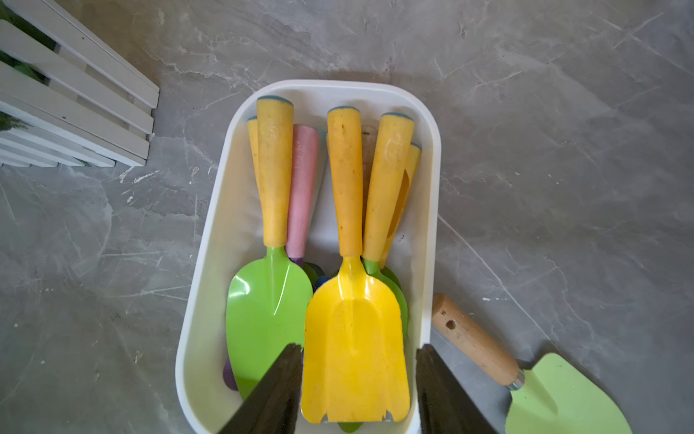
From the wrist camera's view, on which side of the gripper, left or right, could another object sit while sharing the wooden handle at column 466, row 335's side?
right
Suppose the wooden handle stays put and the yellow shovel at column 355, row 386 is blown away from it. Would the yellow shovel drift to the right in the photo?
no
